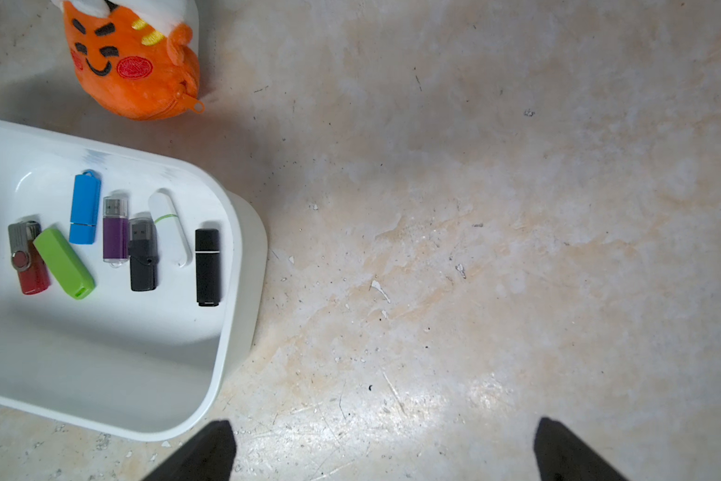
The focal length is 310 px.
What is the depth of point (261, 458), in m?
0.261
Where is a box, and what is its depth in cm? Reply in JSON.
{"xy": [62, 351], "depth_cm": 25.0}
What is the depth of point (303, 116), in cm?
24.7
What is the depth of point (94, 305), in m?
0.266
